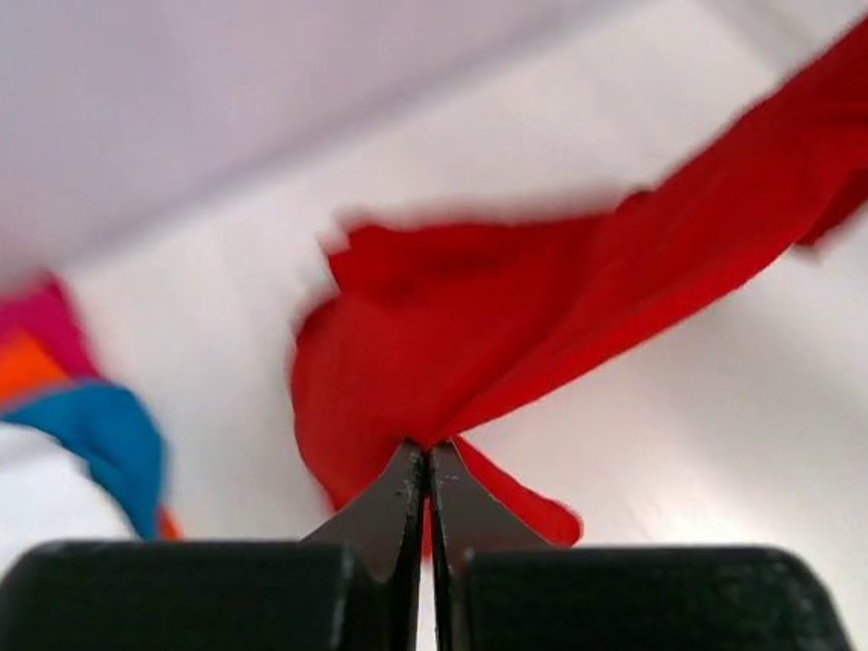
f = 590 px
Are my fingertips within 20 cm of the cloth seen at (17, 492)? No.
